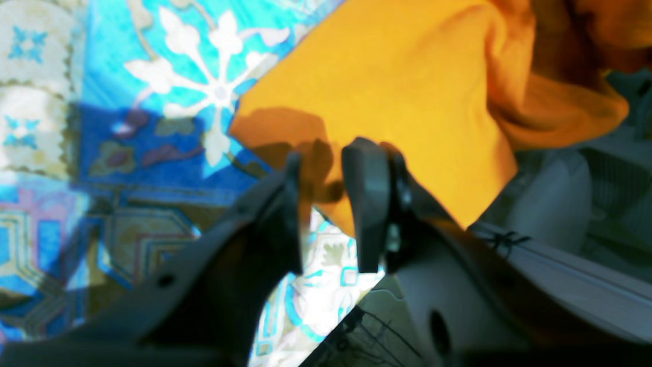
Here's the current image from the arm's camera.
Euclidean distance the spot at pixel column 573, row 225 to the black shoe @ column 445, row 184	not in this picture
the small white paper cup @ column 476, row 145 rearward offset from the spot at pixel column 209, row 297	no small white paper cup visible
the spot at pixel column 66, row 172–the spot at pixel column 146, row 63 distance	0.049 meters
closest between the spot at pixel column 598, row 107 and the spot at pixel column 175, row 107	the spot at pixel column 175, row 107
